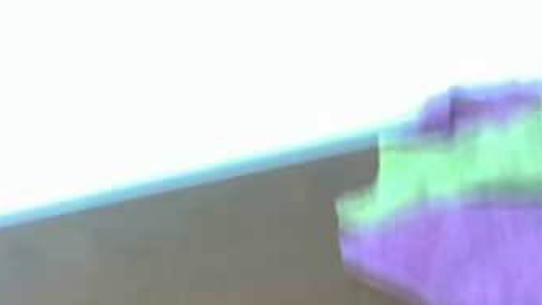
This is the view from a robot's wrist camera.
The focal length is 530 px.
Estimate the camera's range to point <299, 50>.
595 millimetres.
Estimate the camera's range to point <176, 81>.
622 millimetres.
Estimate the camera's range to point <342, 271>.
440 millimetres.
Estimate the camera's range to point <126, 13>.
599 millimetres.
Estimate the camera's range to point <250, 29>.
591 millimetres.
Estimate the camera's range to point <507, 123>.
495 millimetres.
